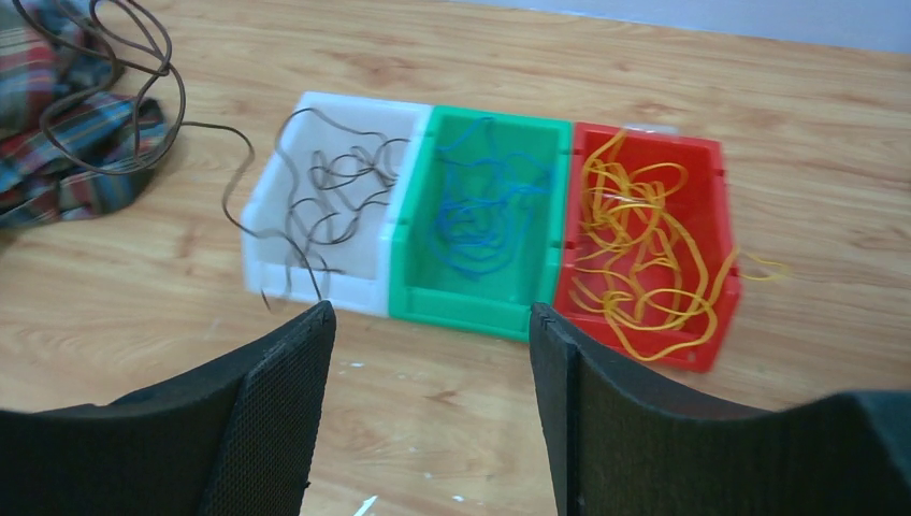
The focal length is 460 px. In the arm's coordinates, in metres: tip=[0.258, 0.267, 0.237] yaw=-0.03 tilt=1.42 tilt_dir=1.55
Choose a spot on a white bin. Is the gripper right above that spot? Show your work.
White bin: pixel (356, 287)
Where the gripper would land: (459, 441)
Gap right in the image ≈ -0.078 m
Gap up in the image ≈ 0.105 m
Image right, in the arm's axes = (cos(yaw), sin(yaw)) = (cos(-0.03), sin(-0.03)) = (1.000, -0.030)
Image up, in the arm's axes = (-sin(yaw), cos(yaw)) = (0.030, 1.000)
Move = gap right * image right + gap up * image up = -0.078 * (1.000, -0.030) + 0.105 * (0.030, 1.000) = (-0.075, 0.107) m
New position = tip + move = (0.258, 0.267) + (-0.075, 0.107) = (0.183, 0.374) m
Distance to move = sqrt((-0.075)^2 + 0.107^2) = 0.131 m
Lined up (within 0.02 m)? 0.131 >= 0.02, so no
